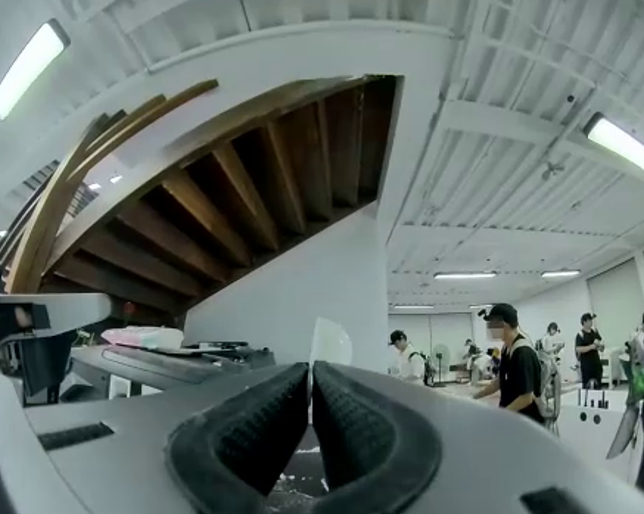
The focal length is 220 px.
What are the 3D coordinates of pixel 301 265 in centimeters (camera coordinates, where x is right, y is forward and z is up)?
(-18.6, 199.7, -8.0)

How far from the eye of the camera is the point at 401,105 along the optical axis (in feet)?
3.504

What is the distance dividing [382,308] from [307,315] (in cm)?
67.6

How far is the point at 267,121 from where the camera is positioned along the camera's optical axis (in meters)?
0.893

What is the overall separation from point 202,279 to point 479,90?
2.605 metres

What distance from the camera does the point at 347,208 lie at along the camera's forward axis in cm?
208.9

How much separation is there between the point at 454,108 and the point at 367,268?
1.445 meters

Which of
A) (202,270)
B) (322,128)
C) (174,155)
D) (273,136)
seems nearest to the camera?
(174,155)

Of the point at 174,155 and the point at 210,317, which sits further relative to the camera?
the point at 210,317

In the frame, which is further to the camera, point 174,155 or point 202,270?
point 202,270

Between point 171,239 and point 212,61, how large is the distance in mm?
1036

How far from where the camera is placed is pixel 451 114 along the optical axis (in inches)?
45.79

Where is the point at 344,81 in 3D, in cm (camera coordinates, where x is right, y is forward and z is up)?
(11.6, 91.6, 85.5)

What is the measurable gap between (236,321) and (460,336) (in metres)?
4.843

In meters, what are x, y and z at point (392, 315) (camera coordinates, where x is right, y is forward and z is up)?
(1.548, 4.675, -1.285)

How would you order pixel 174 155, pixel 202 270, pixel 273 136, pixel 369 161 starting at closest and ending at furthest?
pixel 174 155
pixel 273 136
pixel 202 270
pixel 369 161

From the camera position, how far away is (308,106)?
998mm

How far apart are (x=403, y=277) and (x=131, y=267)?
13.346 feet

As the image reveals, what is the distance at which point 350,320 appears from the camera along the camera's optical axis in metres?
1.902

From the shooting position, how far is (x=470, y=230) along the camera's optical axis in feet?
8.875

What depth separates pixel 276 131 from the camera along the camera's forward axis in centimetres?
104.6

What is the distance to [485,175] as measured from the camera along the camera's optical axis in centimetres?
182.5

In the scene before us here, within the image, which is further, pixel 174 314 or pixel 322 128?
pixel 174 314
